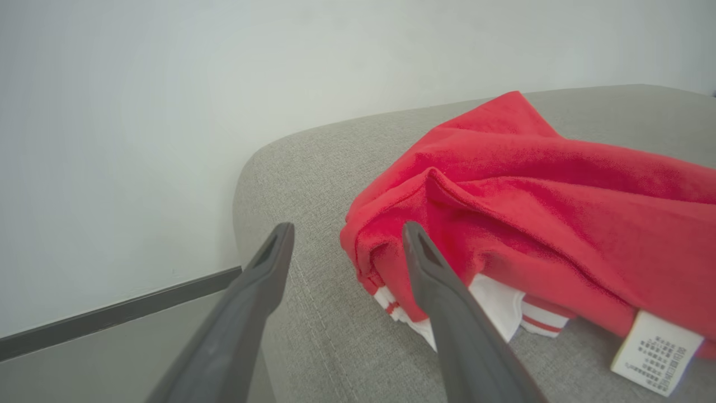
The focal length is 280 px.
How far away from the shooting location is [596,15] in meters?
0.49

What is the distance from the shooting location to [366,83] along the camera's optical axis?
0.42 metres

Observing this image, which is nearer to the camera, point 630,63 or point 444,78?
point 444,78

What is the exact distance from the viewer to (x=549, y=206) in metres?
0.14

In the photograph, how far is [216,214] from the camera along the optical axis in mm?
452

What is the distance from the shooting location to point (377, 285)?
0.13 metres

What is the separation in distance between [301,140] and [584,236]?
253mm

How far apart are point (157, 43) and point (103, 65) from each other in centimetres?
6.3

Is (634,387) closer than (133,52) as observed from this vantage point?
Yes

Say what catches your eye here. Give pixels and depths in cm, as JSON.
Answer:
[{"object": "wall", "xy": [139, 112], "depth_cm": 32.4}]

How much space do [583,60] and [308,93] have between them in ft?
1.92

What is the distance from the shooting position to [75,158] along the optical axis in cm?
32.3

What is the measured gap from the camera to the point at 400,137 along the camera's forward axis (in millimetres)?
272

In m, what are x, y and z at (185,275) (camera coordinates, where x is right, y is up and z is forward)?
(-0.319, -0.096, 0.497)

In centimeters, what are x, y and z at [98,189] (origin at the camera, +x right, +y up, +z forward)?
(-35.2, 4.5, 35.5)

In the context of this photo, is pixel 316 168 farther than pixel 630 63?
No

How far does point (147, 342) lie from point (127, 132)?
338mm

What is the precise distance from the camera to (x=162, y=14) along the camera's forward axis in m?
0.28
